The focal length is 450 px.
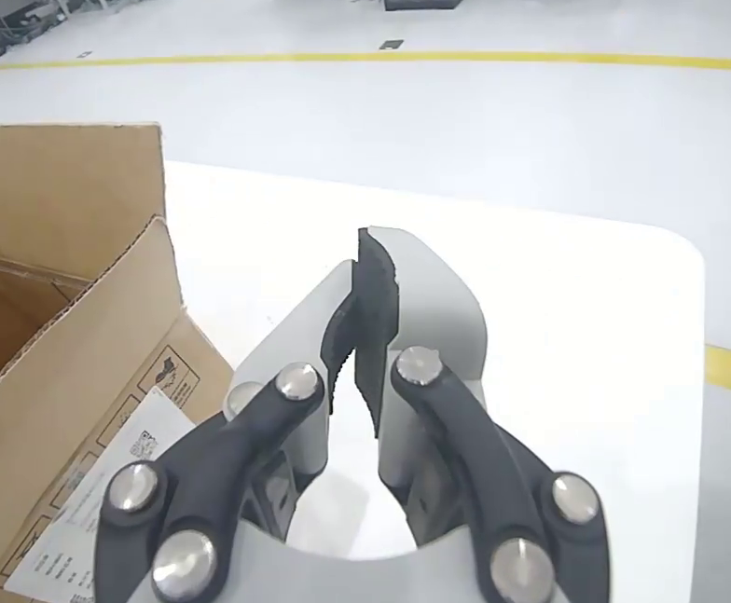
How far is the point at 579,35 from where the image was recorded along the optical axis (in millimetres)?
2037

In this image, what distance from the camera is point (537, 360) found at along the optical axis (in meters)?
0.408

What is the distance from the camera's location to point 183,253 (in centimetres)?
60.0

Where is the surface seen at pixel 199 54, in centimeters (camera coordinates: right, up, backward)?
(-114.1, 166.6, -286.3)

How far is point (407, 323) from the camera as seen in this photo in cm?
9.8

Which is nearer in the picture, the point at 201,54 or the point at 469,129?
the point at 469,129

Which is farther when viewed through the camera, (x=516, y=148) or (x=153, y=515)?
(x=516, y=148)

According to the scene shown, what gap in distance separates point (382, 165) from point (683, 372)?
4.825 feet

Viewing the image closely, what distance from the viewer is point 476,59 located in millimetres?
2090

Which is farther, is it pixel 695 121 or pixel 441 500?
pixel 695 121

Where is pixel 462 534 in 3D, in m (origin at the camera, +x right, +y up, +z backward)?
(0.013, -0.033, -0.065)

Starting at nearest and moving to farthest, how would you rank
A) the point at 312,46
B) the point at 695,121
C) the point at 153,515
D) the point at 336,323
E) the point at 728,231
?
the point at 153,515, the point at 336,323, the point at 728,231, the point at 695,121, the point at 312,46

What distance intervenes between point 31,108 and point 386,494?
3671 mm

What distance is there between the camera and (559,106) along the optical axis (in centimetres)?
171.1

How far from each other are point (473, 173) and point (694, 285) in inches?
48.56

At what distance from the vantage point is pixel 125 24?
369.3cm

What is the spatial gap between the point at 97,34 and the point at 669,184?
4592mm

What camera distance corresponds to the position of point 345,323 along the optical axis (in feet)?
0.337

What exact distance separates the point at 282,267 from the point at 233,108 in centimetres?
204.8

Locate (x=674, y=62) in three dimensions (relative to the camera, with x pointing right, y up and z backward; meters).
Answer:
(1.300, 1.000, -1.740)

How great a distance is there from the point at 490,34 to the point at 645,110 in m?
1.021

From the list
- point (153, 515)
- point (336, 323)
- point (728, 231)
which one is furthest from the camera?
point (728, 231)

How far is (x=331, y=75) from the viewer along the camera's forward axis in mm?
2271
